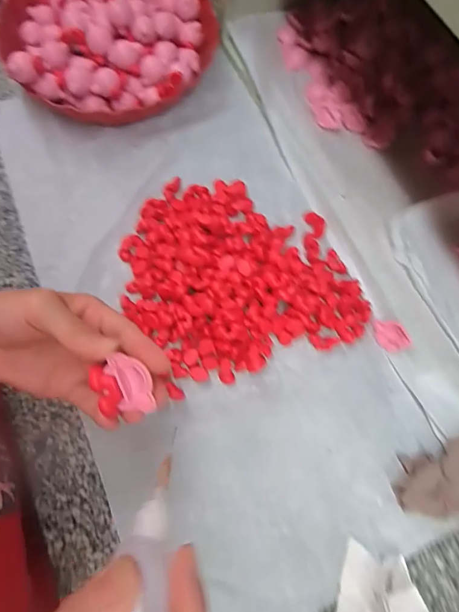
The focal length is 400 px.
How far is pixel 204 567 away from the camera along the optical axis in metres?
0.352

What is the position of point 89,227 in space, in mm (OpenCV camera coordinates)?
(-154, -87, 422)

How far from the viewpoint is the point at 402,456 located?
392mm

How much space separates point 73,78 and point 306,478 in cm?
47.1

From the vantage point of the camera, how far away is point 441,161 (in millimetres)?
458

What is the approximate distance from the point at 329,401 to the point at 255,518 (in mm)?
124

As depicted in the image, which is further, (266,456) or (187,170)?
(187,170)

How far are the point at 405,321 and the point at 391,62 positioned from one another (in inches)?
11.59

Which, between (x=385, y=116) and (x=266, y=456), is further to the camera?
(x=385, y=116)

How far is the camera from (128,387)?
0.752 feet

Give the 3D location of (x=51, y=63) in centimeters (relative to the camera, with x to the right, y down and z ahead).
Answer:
(-20.0, -27.3, 42.1)

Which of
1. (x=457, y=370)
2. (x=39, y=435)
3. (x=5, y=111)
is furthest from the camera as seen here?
(x=5, y=111)

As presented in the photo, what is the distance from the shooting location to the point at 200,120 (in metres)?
0.462

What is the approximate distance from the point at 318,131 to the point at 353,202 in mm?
94

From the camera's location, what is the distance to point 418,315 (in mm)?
416

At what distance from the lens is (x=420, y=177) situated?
0.461m

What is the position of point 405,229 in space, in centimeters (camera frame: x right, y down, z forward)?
(17.9, -8.1, 42.3)

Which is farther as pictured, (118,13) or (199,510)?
(118,13)

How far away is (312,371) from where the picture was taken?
0.408 m

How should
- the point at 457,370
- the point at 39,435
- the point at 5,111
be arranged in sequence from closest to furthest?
the point at 39,435 → the point at 457,370 → the point at 5,111

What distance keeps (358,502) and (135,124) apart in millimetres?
456

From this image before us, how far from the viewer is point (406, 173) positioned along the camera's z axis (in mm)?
462

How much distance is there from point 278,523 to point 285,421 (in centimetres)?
8.6
